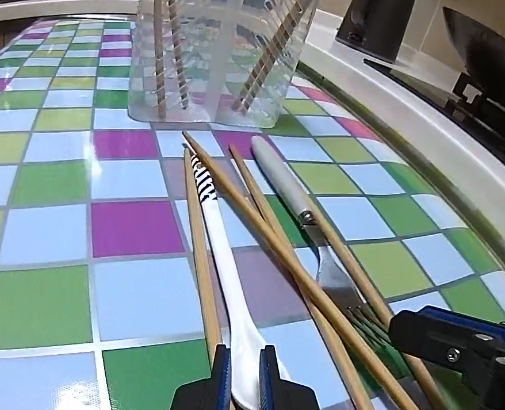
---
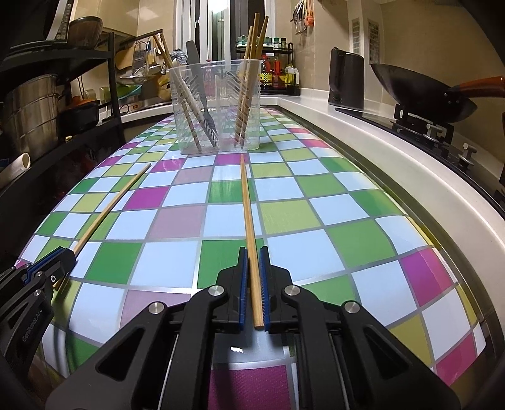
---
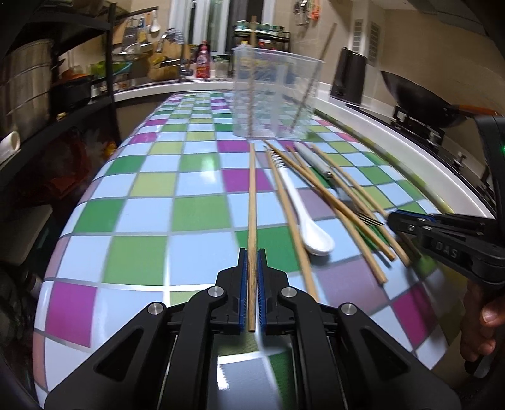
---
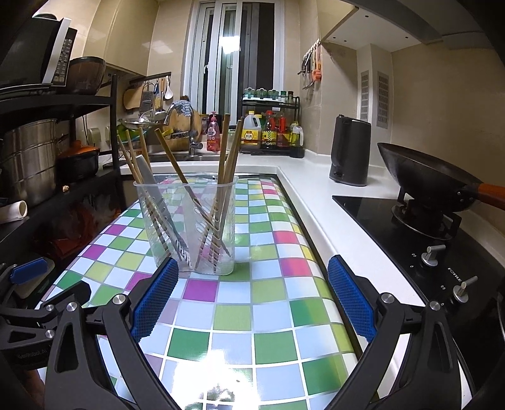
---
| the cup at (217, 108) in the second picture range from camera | 27.9 cm. |
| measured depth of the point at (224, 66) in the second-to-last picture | 111.0 cm. |
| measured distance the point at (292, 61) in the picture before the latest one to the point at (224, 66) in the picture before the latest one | 117.7 cm. |
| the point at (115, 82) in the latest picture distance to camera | 63.2 cm. |
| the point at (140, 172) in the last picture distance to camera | 23.6 cm. |
